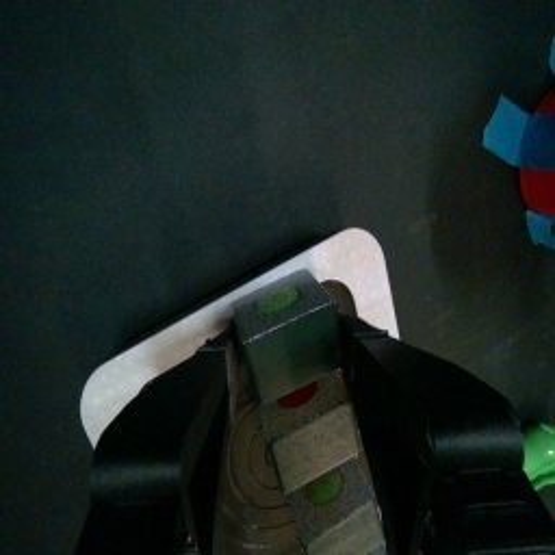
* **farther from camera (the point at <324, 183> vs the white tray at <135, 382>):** The point at <324, 183>.
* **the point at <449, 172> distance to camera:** 21 centimetres.
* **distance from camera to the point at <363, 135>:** 20 centimetres.
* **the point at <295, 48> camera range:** 18 centimetres.
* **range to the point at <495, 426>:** 7 centimetres.
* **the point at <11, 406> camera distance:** 18 centimetres.
